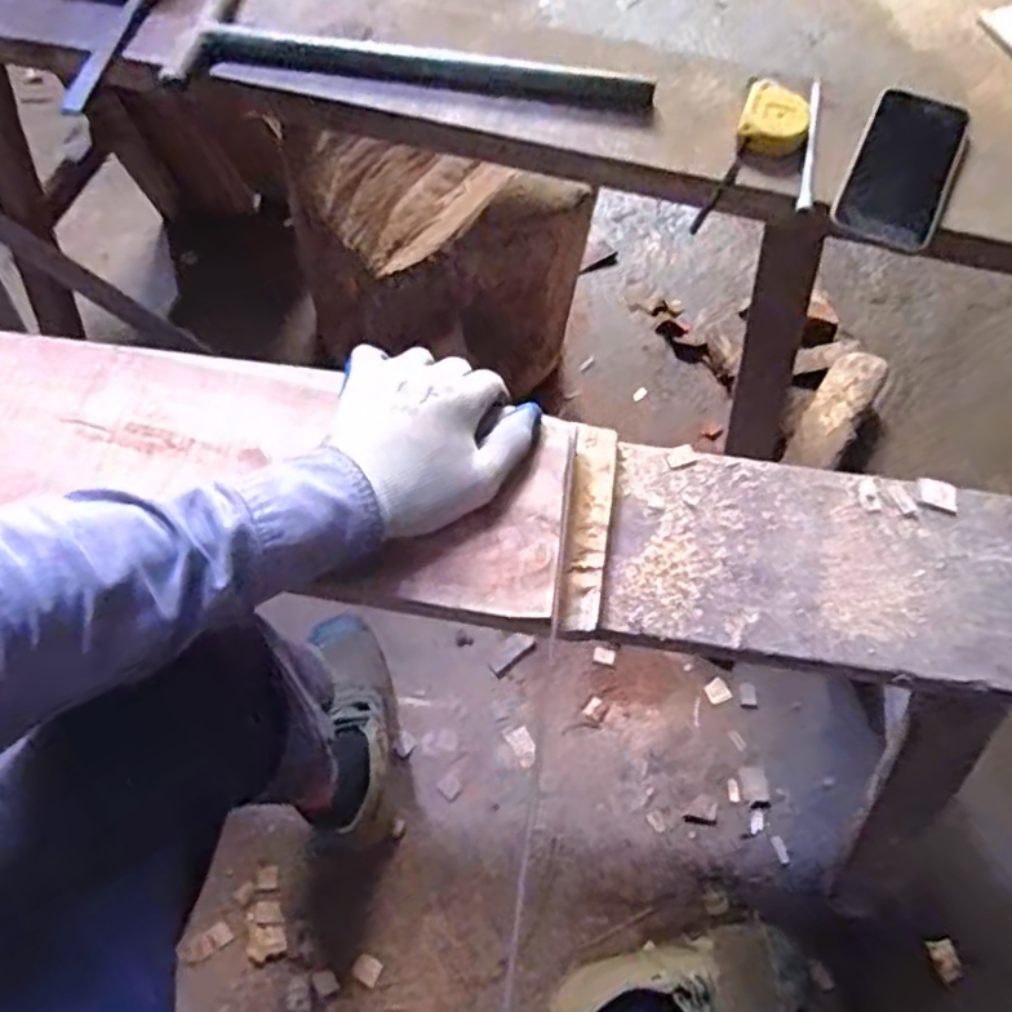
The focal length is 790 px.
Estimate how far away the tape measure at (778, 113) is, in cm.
64.9
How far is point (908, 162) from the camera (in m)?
0.624
